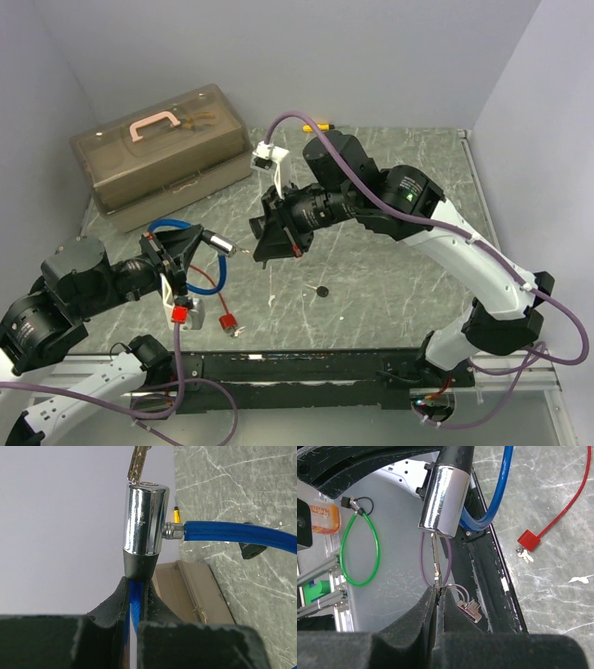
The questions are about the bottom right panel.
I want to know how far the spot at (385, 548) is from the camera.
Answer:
About 69.0cm.
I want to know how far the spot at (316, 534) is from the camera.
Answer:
About 91.3cm.
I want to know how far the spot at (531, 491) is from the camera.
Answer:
About 49.4cm.
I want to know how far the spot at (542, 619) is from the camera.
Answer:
About 46.0cm.
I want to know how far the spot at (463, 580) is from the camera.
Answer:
About 54.9cm.
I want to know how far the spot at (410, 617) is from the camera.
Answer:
About 9.1cm.
